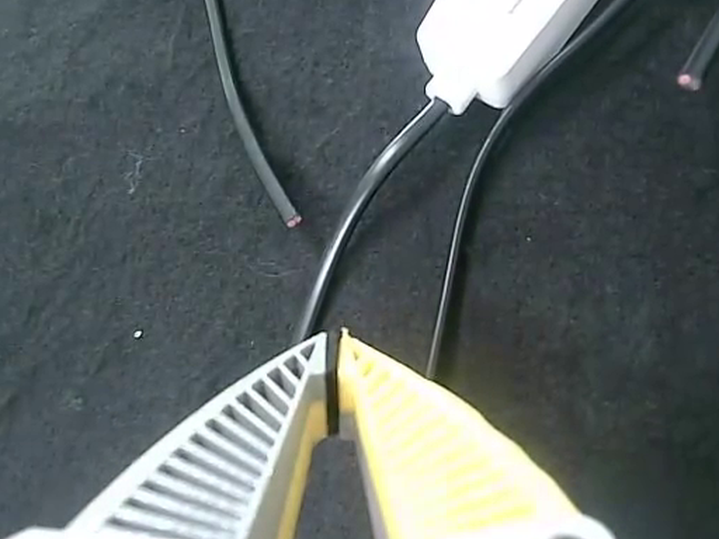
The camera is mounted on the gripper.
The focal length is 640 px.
In three-dimensional space, how far apart are pixel (x=297, y=100) and pixel (x=688, y=87) in inches?
4.1
Please determine how far apart pixel (x=141, y=256) and pixel (x=49, y=278) are. Measure in inches.
1.3
Give the depth of pixel (x=49, y=278) relative to the camera. Measure in inches.
7.9
